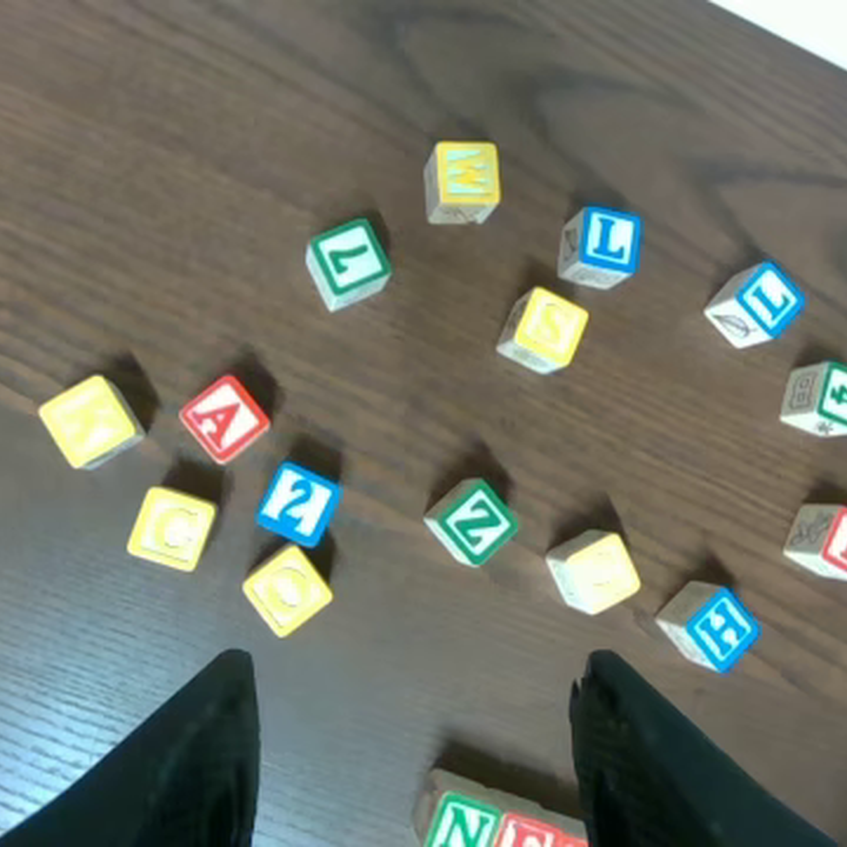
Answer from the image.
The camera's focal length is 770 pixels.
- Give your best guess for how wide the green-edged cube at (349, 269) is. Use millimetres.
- 35 millimetres
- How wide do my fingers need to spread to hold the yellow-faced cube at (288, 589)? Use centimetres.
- 2.9 centimetres
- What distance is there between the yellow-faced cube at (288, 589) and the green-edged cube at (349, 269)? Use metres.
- 0.147 metres
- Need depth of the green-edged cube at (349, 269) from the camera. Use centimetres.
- 35.2 centimetres
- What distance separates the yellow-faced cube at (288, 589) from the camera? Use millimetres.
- 336 millimetres
